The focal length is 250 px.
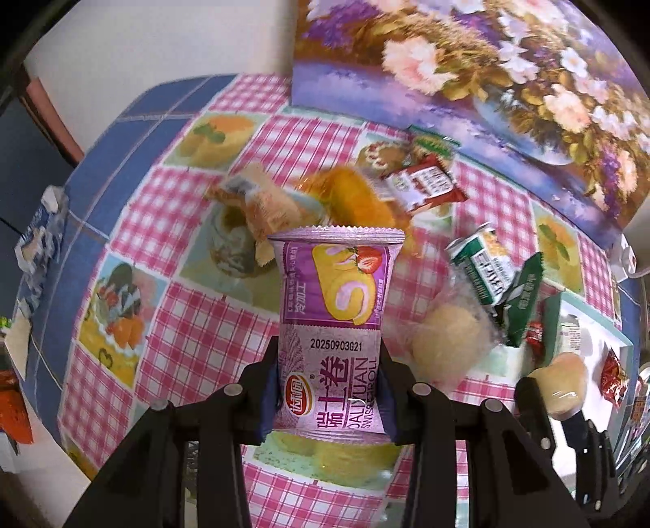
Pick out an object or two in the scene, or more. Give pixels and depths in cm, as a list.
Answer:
- beige packet (263, 203): 18.5 cm
- purple Swiss roll packet (335, 324): 9.3 cm
- orange-wrapped cake (357, 199): 18.5 cm

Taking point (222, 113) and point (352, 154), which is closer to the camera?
point (352, 154)

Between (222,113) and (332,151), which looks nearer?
(332,151)

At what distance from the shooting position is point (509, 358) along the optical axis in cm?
18.5

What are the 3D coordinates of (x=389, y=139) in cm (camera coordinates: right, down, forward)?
(8.1, -17.3, 26.7)

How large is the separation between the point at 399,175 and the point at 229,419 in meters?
0.231

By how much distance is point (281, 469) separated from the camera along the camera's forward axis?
157mm

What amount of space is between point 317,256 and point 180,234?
19.6 cm

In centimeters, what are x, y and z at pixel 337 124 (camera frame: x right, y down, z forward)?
(1.7, -19.6, 27.4)

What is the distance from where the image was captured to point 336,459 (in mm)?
161

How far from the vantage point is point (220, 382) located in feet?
0.591

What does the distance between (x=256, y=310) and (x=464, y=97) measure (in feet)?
1.076

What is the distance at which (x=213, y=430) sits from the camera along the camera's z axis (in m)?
0.057

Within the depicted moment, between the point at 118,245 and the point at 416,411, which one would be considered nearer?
the point at 416,411

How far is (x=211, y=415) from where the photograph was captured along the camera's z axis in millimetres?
63

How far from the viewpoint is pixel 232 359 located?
0.187 metres

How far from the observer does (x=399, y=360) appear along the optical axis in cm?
18.8

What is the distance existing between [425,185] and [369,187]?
7.2 centimetres
